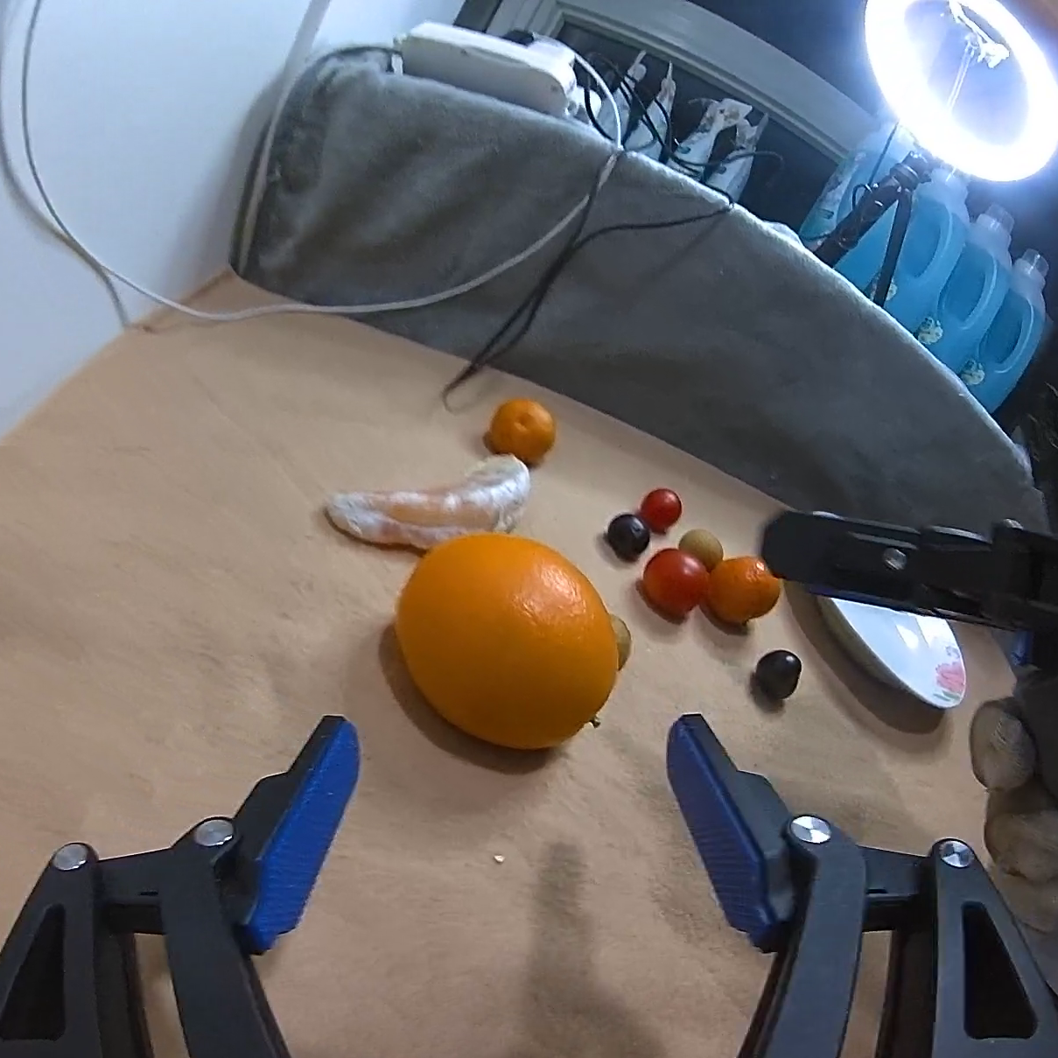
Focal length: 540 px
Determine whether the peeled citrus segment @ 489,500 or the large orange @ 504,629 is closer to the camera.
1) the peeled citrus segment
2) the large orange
2)
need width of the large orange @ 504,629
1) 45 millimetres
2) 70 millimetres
2)
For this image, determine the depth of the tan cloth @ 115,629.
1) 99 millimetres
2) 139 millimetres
2)
